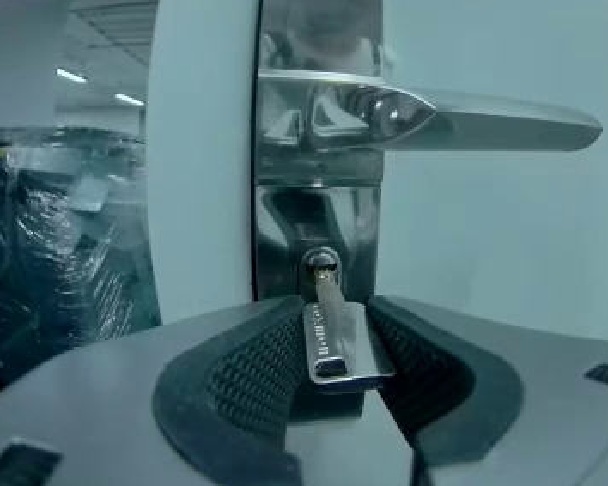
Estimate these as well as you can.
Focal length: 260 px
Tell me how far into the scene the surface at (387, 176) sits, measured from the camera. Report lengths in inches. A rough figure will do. 5 in
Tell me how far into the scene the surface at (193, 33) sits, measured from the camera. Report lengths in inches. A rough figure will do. 4 in
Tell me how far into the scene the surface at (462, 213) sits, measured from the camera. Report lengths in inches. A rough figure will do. 6 in
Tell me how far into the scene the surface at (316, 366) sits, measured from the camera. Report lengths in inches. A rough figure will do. 4 in
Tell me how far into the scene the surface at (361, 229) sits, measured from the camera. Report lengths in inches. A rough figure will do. 5 in
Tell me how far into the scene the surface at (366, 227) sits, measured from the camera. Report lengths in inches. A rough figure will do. 5 in
